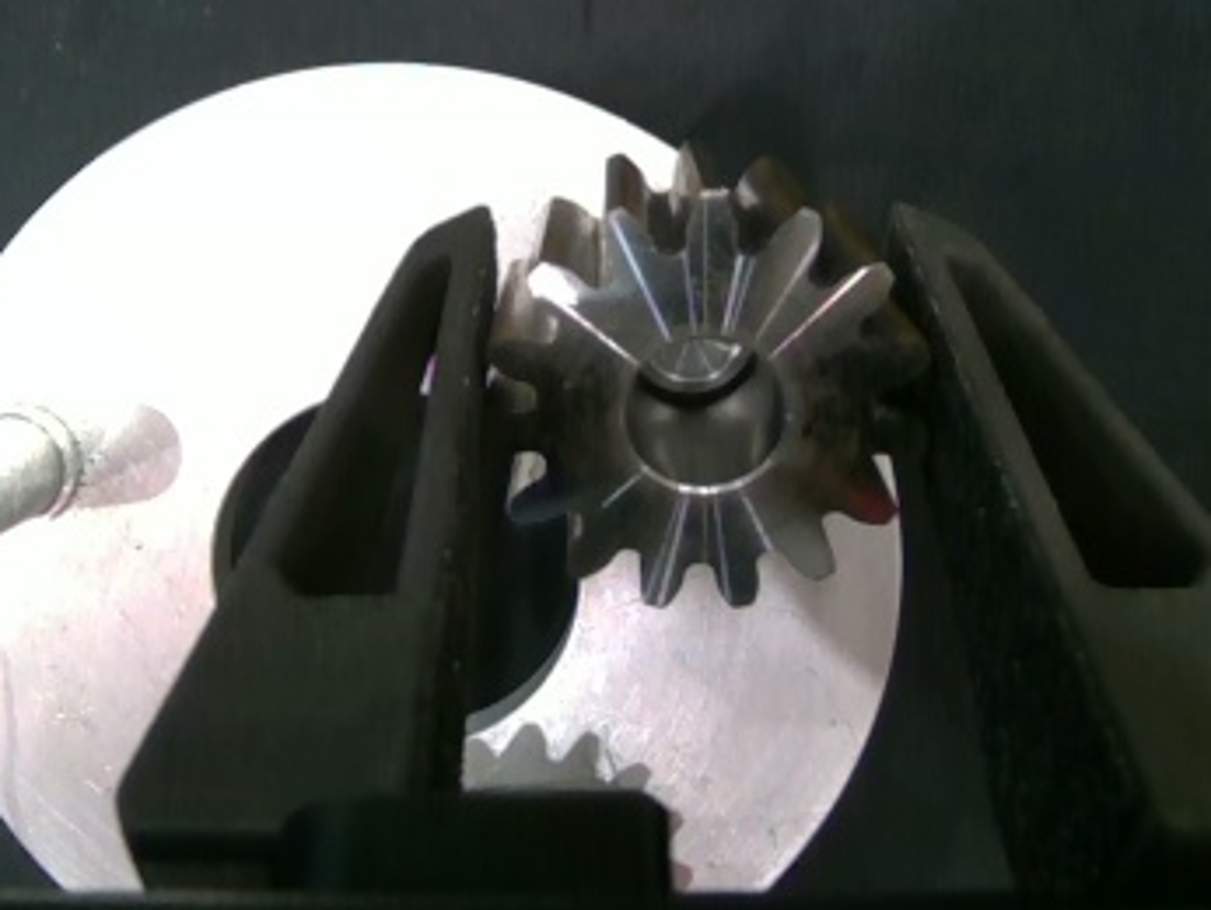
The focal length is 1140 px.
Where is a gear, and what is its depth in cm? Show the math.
Position in the image: (701, 365)
Edge pixels: (659, 602), (738, 186)
Apparent size = √((738 − 659)² + (602 − 186)²) = 423 px
Real size ≈ 4.0 cm
Depth = focal length × real size ÷ apparent size = 1140 × 4.0 ÷ 423 = 10.8 cm
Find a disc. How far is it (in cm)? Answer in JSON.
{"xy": [173, 295], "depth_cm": 15.3}
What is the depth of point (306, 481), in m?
0.084
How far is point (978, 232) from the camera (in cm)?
15.3
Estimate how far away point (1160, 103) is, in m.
0.150
